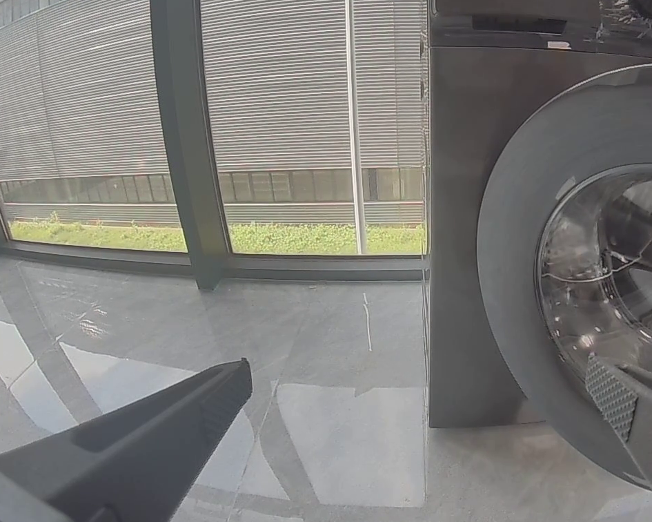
In the real scene, the spot at 138,382 and the spot at 364,52 are separated by 43 inches, point to point.
The depth of the spot at 138,382 is 36 inches.
The camera is separated from the spot at 364,52 by 36 inches.
Depth-wise, of the spot at 243,88 and the spot at 143,188, the nearer is the spot at 243,88.
